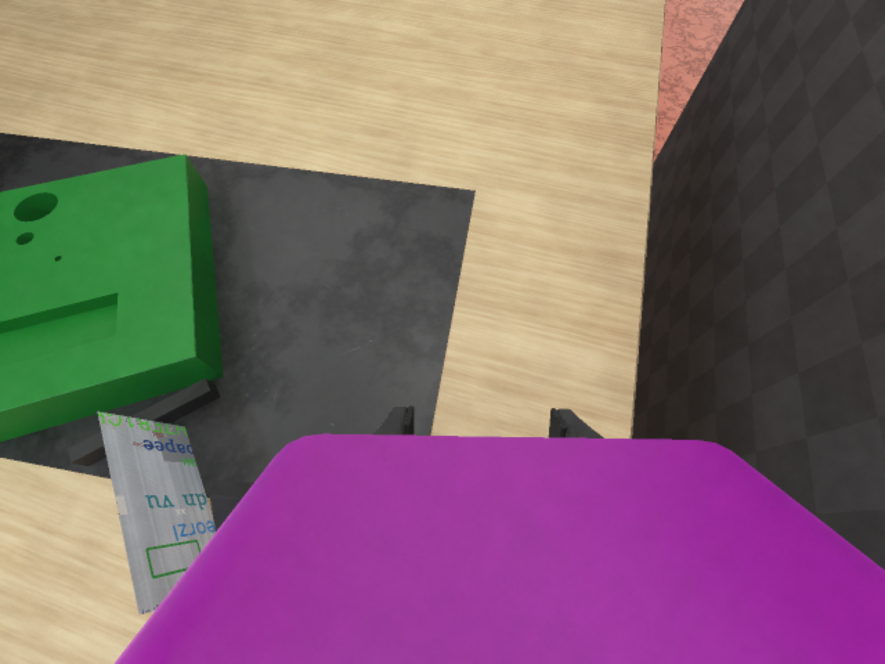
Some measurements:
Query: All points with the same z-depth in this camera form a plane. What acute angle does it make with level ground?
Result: 28°
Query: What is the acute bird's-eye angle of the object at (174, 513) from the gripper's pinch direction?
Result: 58°
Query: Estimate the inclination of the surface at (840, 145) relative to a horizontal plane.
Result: 90°
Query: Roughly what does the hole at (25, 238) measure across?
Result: 0.01 meters
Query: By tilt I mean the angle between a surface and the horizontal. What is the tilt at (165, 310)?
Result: 0°
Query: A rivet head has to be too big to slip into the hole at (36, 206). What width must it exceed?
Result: 0.03 meters
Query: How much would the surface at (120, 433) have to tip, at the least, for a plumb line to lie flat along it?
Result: 13°
